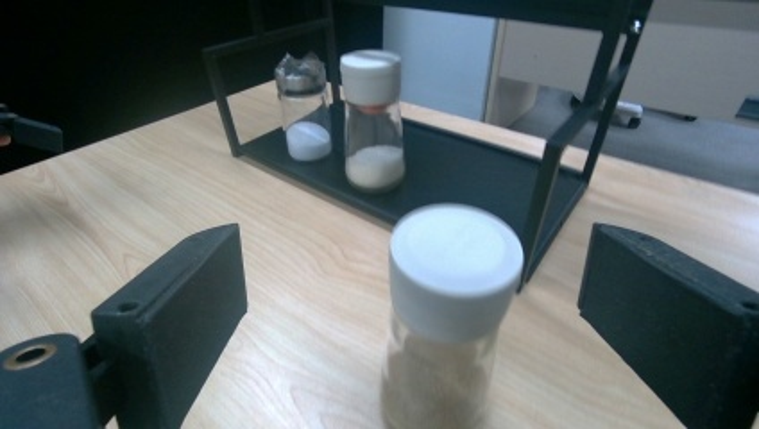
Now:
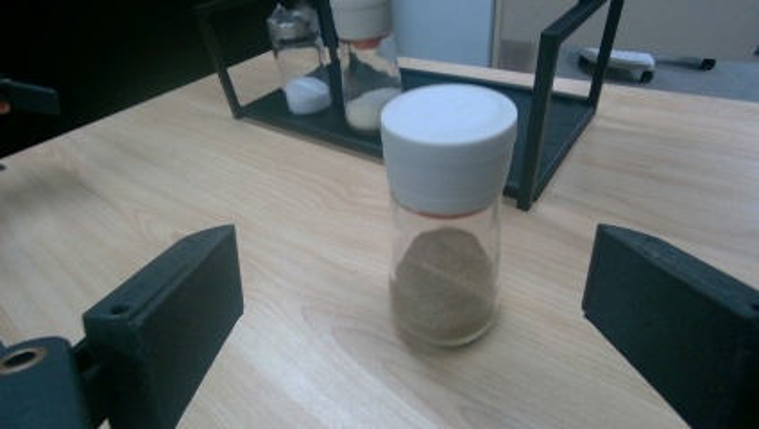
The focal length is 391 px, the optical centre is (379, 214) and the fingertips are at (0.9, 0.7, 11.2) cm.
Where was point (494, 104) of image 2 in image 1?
[500, 242]
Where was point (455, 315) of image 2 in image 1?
[444, 420]
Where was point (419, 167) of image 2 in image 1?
[426, 301]
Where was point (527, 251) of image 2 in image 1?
[516, 340]
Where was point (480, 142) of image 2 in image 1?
[485, 295]
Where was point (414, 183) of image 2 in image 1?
[418, 316]
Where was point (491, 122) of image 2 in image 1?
[496, 269]
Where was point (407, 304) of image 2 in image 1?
[398, 402]
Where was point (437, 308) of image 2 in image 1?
[427, 410]
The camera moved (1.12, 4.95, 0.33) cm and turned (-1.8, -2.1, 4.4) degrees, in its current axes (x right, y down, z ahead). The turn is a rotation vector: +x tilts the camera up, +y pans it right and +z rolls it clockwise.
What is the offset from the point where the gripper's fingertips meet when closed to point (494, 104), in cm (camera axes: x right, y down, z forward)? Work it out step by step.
Same point in image 1: (500, 242)
Lens distortion: small
Corrected for the turn = (500, 242) rotated by (1.8, 2.1, -4.4) degrees = (517, 220)
Disparity in y = 220 - 104 = 116 px
Pixels from centre = 220 - 214 = 6 px
Depth = (focal length × move down - pixels from centre × move ahead) / disparity = (391 × 4.95 - 6 × 0.33) / 116 = (1935.45 - 1.98) / 116 = 1933.47 / 116 = 16.7 cm
Right of the camera = (x - centre x) × depth / focal length = (494 - 379) × 16.7 / 391 = 4.9 cm
Down from the camera = (y - centre y) × depth / focal length = (104 - 214) × 16.7 / 391 = -4.7 cm
From the fingertips = (right, down, depth) - fingertips = (4.9, -4.7, 16.7) - (0.9, 0.7, 11.2) = (4.0, -5.4, 5.5) cm
Between the fingers? no
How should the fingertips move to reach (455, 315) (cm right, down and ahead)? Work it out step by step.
Same point in image 1: (444, 420)
Lens distortion: small
Corrected for the turn = (444, 420) rotated by (1.8, 2.1, -4.4) degrees = (473, 400)
Disparity in y = 400 - 315 = 85 px
Pixels from centre = 400 - 214 = 186 px
Depth = (focal length × move down - pixels from centre × move ahead) / disparity = (391 × 4.95 - 186 × 0.33) / 85 = (1935.45 - 61.38) / 85 = 1874.07 / 85 = 22.0 cm
Right of the camera = (x - centre x) × depth / focal length = (455 - 379) × 22.0 / 391 = 4.3 cm
Down from the camera = (y - centre y) × depth / focal length = (315 - 214) × 22.0 / 391 = 5.7 cm
From the fingertips = (right, down, depth) - fingertips = (4.3, 5.7, 22.0) - (0.9, 0.7, 11.2) = (3.4, 5.0, 10.8) cm
Between the fingers? no
